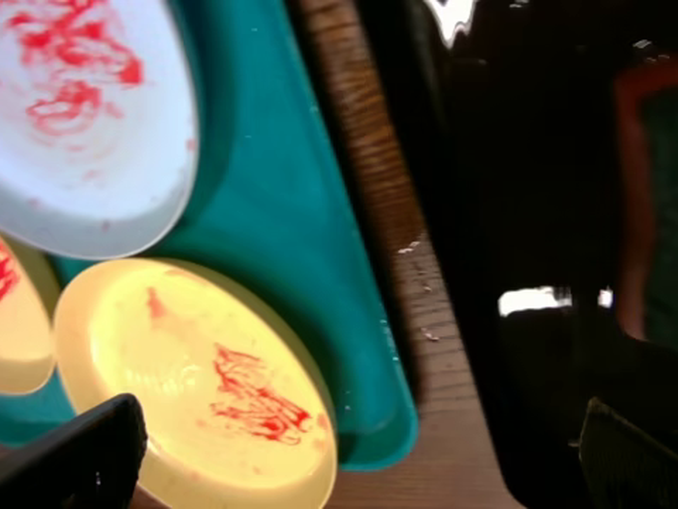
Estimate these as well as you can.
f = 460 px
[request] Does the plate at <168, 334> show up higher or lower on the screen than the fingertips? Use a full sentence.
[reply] The plate at <168, 334> is higher in the camera image.
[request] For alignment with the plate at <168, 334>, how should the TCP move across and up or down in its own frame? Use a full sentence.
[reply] It's 112 mm to the left and 81 mm down in the gripper's frame.
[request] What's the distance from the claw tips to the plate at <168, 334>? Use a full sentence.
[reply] The distance from the fingertips to the plate at <168, 334> is 202 mm.
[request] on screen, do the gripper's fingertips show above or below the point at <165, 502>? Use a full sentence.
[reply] In the photo, the gripper's fingertips are above the point at <165, 502>.
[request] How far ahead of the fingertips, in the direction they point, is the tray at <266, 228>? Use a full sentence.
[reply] The remaining forward travel before the fingers are even with the tray at <266, 228> is 128 mm.
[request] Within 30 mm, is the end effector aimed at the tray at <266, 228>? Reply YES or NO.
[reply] NO
